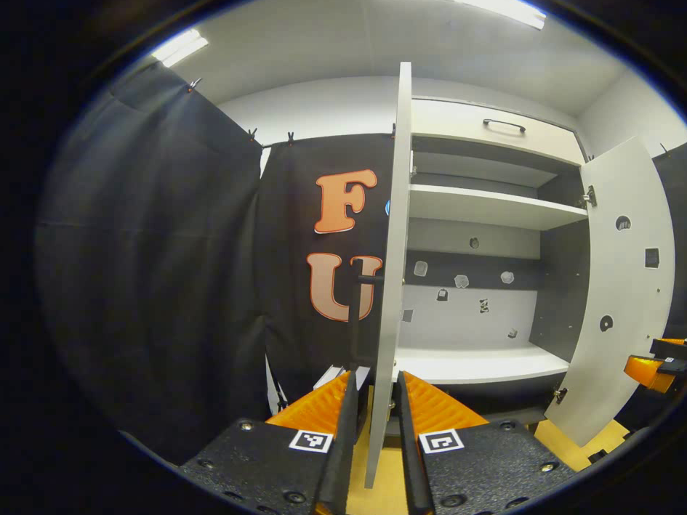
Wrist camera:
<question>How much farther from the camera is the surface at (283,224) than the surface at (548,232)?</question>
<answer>527 millimetres</answer>
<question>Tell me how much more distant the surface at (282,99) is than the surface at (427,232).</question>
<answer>472 millimetres</answer>
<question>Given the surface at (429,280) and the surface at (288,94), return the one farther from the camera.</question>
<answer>the surface at (288,94)</answer>
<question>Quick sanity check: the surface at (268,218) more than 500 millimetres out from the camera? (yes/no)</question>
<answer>yes</answer>
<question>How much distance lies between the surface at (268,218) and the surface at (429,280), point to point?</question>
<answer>725 millimetres</answer>
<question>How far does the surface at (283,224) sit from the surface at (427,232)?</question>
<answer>594 millimetres</answer>
